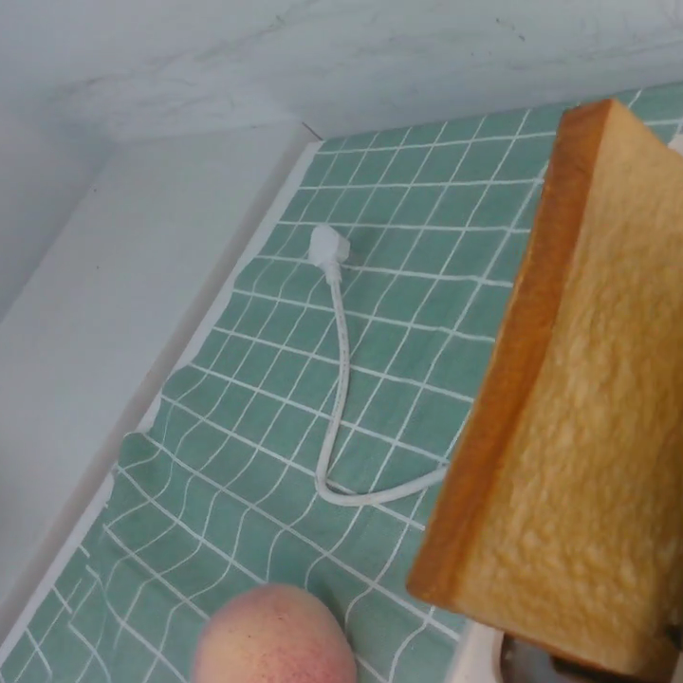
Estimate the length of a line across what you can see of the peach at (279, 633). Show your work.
Actual size ≈ 7.2 cm
Edge pixels: (202, 633), (342, 633)
Size in the image = 342 − 202 = 140 px
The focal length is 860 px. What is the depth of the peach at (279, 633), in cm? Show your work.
Depth = focal length × actual size ÷ size in the image = 860 × 7.2 ÷ 140 = 44.2 cm
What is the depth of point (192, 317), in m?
0.93
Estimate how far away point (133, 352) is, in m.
0.97
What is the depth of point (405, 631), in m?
0.46
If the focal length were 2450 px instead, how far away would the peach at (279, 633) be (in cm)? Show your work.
Depth = focal length × actual size ÷ size in the image = 2450 × 7.2 ÷ 140 = 126.0 cm
